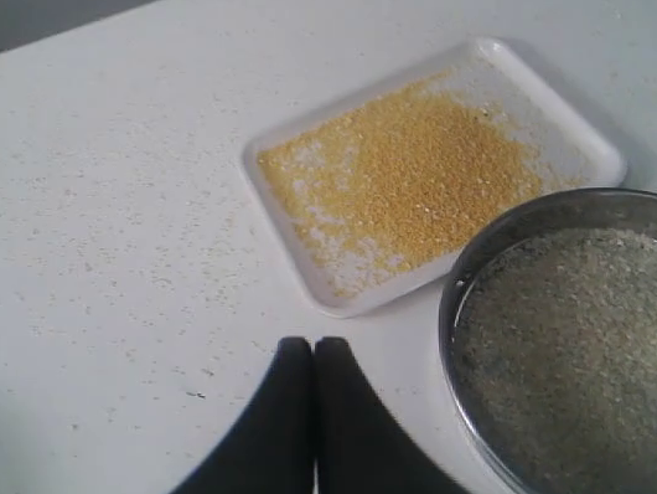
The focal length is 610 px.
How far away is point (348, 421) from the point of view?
8.6cm

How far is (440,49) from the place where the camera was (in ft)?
1.77

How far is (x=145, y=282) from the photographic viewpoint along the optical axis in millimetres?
457

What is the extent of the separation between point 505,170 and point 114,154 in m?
0.33

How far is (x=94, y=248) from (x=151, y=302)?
7.5cm

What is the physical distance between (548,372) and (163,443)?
242 mm

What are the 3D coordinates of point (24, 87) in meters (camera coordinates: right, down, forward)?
(-0.304, -0.159, 0.596)

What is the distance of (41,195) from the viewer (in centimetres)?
51.7

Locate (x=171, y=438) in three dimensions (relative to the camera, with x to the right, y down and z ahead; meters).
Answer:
(-0.100, 0.122, 0.393)

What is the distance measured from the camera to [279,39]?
0.59 meters

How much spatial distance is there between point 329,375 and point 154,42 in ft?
1.92

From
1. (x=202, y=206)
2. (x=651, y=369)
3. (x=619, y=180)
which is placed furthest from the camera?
(x=202, y=206)

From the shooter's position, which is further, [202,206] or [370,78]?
[370,78]

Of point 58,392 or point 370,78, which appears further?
point 370,78

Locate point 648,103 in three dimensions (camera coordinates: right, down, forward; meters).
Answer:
(0.250, -0.112, 0.488)

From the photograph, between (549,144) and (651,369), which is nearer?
(651,369)

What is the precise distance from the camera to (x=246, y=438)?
0.268ft

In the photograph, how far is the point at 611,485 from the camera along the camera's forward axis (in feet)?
1.13

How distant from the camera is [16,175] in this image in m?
0.53

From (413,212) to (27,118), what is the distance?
1.254 feet

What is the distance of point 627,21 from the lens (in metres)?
0.54

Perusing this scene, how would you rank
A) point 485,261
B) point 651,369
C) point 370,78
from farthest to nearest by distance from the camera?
point 370,78, point 485,261, point 651,369

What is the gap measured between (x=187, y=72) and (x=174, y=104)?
0.138 ft
